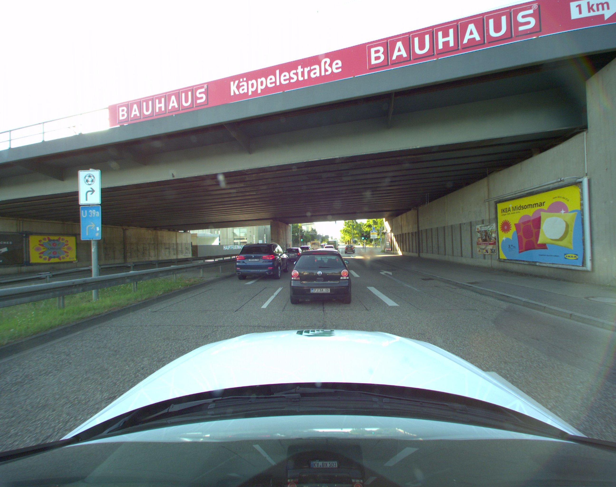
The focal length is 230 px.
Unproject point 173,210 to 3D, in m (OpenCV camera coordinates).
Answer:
(-12.17, -2.73, 20.25)

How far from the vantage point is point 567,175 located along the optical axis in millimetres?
7431

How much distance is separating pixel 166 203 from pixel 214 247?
120 ft

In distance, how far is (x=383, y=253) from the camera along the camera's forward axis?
31507 mm

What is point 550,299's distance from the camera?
5564mm

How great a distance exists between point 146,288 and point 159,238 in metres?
32.8

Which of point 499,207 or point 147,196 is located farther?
point 147,196

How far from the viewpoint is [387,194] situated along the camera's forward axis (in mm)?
16969

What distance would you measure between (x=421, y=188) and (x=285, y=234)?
2133 cm

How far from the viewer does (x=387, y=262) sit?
18452 mm

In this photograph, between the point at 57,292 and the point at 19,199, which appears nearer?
the point at 57,292

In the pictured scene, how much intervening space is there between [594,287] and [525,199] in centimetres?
401

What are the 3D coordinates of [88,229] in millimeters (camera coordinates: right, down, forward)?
(-24621, -1343, 25291)

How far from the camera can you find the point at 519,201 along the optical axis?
30.4 feet

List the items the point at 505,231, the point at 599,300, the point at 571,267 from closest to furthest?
the point at 599,300 < the point at 571,267 < the point at 505,231

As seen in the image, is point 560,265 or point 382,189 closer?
point 560,265

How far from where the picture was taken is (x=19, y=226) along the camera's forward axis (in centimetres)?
1984

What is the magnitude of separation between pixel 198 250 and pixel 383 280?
44676 mm

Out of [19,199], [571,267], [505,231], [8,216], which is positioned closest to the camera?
[571,267]

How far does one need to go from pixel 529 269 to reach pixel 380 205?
13895 millimetres

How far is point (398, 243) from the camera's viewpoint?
91.0ft

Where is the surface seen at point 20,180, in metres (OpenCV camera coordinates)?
(-18.68, -3.92, 14.73)

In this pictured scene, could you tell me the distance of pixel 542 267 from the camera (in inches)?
335
